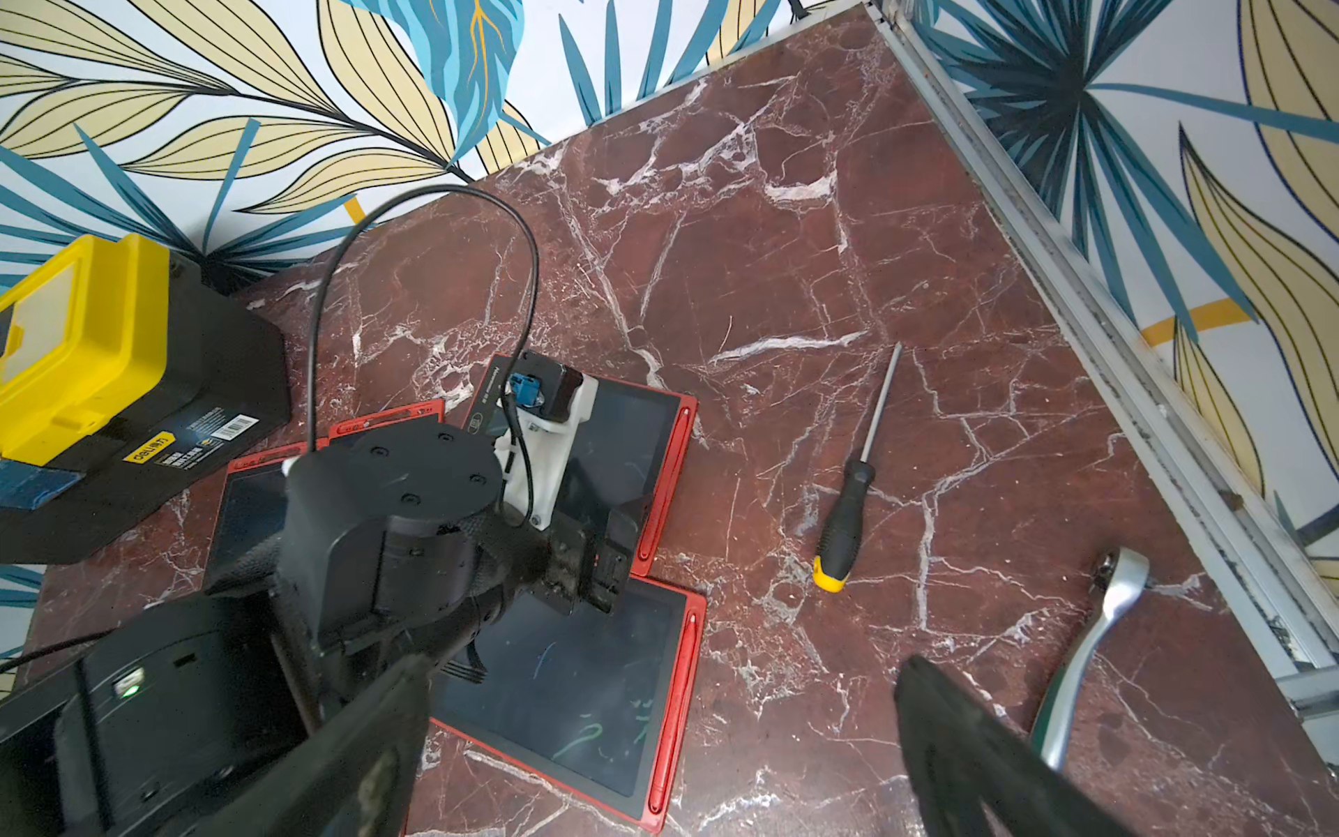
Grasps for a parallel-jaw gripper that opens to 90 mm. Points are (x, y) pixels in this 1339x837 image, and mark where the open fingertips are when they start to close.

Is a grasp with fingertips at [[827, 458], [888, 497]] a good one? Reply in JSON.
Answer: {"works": true}

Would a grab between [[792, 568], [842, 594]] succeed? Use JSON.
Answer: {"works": false, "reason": "off_balance"}

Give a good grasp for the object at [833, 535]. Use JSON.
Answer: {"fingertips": [[833, 453], [891, 474]]}

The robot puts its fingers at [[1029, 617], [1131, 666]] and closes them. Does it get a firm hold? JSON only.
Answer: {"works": true}

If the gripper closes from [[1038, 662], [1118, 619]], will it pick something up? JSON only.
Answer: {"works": false, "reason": "finger_hits_object"}

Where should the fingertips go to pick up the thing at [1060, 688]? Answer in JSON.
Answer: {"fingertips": [[1043, 628], [1106, 663]]}

